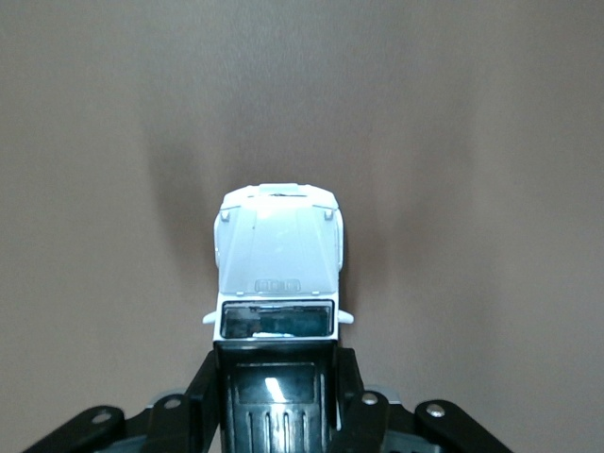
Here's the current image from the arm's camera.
Looking at this photo, is the spot at (40, 314) farther from the camera than the spot at (300, 343)?

yes

what's the real distance the spot at (22, 193) to the spot at (349, 236)
[inches]

5.7 in

For this image, determine the depth of the spot at (22, 193). [inches]

6.3 in

the depth at the spot at (547, 68) in inches?

5.9 in

